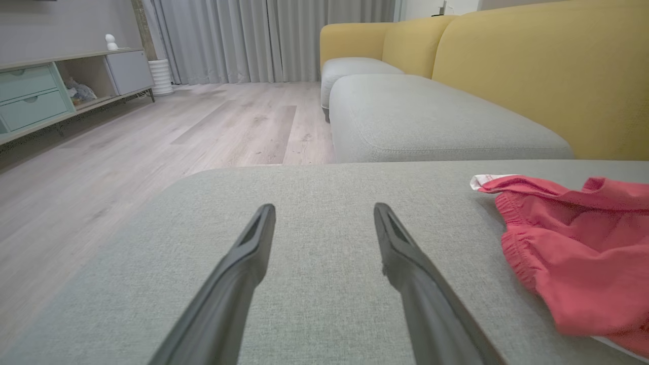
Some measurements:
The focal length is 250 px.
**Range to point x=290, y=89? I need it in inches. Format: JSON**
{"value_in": 115.2}

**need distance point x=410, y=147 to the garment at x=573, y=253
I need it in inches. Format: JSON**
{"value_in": 17.0}

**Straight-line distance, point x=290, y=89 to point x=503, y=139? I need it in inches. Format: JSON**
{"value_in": 106.9}

